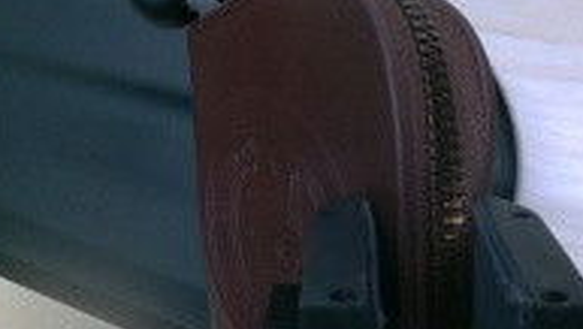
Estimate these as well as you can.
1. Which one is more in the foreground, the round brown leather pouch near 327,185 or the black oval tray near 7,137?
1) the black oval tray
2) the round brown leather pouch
2
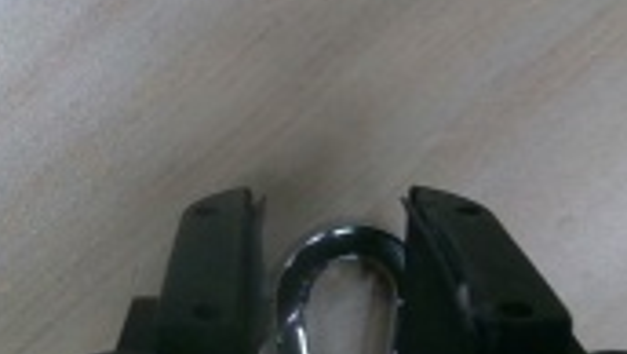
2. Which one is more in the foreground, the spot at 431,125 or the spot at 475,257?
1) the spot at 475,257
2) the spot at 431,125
1
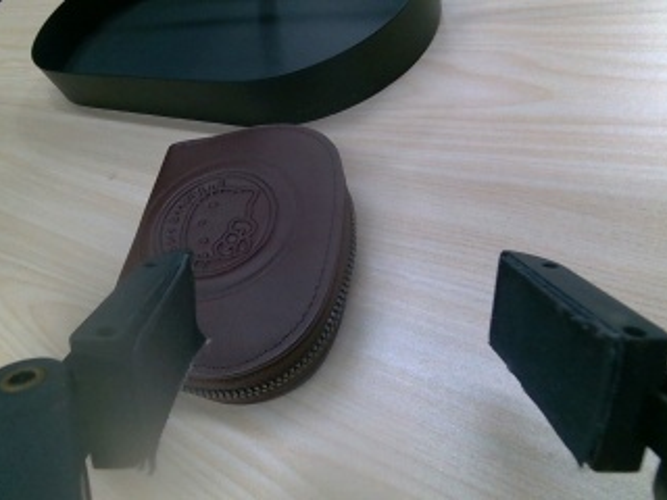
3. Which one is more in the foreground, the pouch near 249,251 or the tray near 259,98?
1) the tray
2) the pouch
2
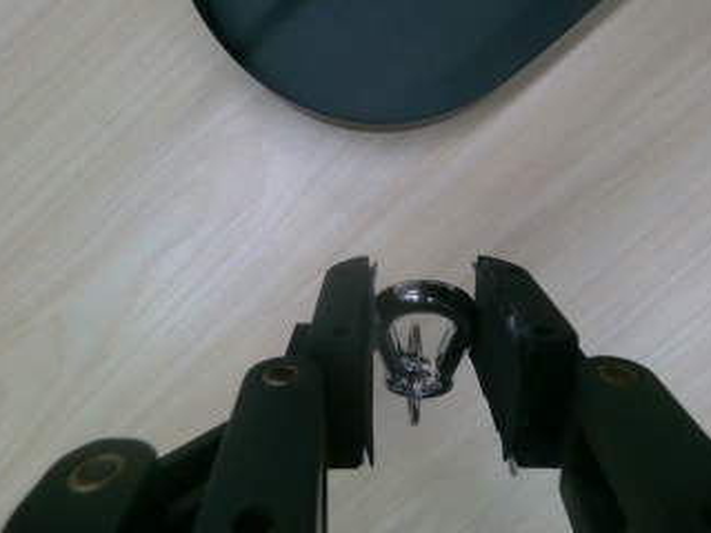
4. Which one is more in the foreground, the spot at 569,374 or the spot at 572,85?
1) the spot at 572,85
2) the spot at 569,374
2
